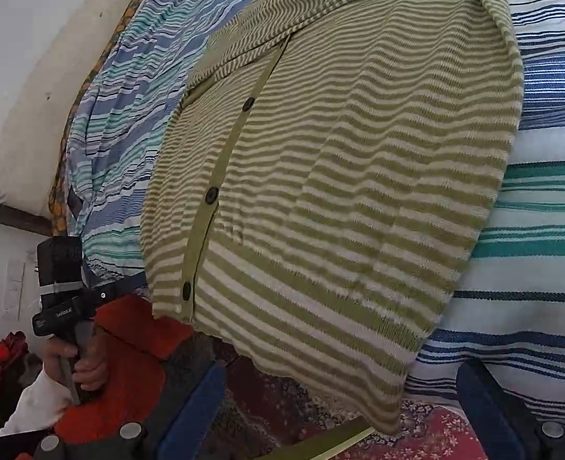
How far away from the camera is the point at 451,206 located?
0.336 feet

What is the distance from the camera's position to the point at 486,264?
3.49 inches

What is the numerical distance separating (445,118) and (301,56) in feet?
0.57

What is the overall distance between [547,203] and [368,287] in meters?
0.08

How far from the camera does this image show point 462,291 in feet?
0.31

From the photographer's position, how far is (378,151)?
13.7 centimetres

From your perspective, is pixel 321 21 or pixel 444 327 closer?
pixel 444 327

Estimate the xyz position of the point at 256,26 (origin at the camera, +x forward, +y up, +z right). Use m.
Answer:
(0.357, 0.266, -0.045)

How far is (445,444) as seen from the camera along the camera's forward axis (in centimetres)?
43.9

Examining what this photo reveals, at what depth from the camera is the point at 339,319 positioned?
0.432 ft

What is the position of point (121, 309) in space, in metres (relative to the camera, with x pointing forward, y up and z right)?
(0.547, -0.138, -0.315)

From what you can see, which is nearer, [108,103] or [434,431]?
[434,431]

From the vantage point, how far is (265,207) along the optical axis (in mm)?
190

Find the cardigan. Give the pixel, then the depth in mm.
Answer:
[344,136], 156 mm

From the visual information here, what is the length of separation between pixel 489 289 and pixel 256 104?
224mm

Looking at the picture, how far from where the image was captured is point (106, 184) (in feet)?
2.56

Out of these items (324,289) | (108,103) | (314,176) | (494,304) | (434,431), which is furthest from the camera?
(108,103)

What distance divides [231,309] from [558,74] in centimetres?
22.6
